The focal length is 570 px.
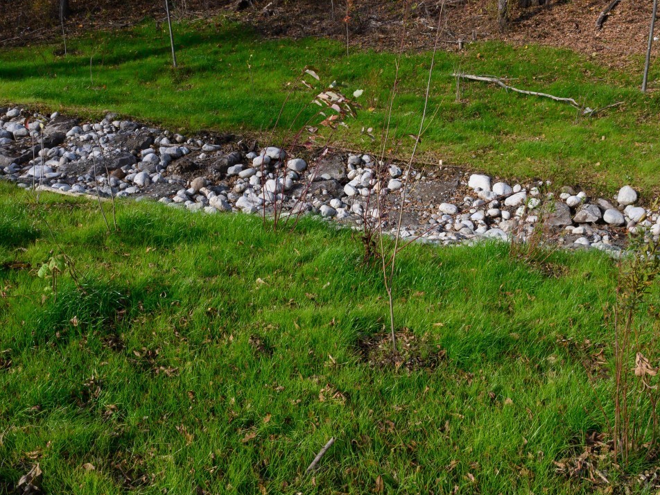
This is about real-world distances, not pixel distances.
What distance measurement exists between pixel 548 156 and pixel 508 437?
26.5 ft

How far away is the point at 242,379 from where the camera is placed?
340 cm

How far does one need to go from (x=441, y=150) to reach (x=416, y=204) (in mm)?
1922

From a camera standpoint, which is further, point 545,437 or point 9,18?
point 9,18

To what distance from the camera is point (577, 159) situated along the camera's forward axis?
32.2ft

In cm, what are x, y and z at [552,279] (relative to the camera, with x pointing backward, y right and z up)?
(-481, 194, -28)

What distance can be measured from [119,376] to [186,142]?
8.09 m

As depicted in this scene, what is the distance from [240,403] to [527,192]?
695cm

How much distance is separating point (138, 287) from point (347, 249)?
1.77 metres

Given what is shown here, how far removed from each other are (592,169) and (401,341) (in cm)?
730

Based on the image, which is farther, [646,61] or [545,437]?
[646,61]

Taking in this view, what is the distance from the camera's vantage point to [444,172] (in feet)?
32.1

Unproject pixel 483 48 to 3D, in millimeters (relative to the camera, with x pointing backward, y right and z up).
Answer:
(-14977, 4121, 5314)

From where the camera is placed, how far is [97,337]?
3.74 m

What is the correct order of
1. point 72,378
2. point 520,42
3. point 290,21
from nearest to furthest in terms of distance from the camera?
1. point 72,378
2. point 520,42
3. point 290,21

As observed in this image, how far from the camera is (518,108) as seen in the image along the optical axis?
1186 cm

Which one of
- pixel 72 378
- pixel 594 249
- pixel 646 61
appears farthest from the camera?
pixel 646 61

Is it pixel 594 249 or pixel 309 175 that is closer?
pixel 594 249

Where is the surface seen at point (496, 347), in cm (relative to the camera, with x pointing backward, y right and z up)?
(-375, 112, -68)

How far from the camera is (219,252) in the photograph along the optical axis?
5.01 metres

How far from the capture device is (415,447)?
9.62 feet

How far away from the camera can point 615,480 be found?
267cm

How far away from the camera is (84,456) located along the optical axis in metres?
2.87
